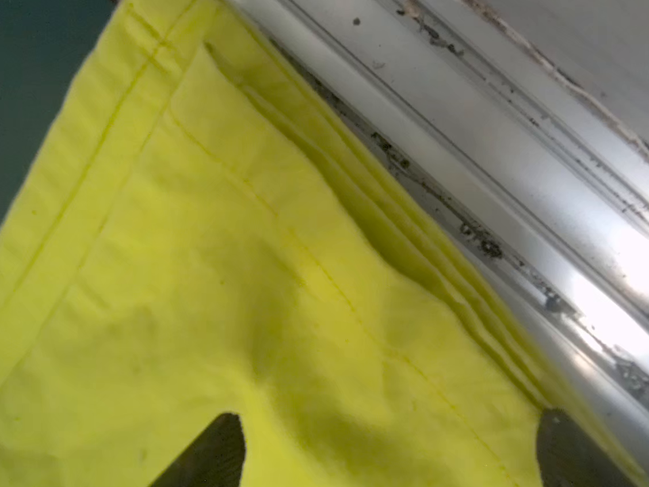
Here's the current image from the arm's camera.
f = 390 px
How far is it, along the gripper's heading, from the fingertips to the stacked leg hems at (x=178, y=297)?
3.2 centimetres.
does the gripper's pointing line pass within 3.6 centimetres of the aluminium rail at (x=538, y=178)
No.
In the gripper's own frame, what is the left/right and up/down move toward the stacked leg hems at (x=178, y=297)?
Left: 6.2 centimetres and up: 1.5 centimetres.
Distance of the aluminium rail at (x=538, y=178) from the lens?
11.6 centimetres.
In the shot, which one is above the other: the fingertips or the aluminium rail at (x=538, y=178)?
The aluminium rail at (x=538, y=178).
